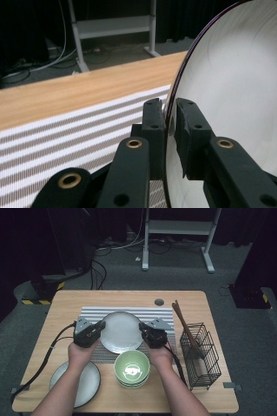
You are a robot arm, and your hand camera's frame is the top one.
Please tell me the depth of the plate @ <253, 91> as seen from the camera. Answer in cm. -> 16.1 centimetres
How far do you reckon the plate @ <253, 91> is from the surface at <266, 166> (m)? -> 0.069 metres
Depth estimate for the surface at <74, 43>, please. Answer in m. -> 1.852 metres
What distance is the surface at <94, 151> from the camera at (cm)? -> 24.5 centimetres
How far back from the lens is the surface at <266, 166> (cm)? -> 16.2 centimetres
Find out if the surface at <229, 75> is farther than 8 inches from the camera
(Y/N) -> N
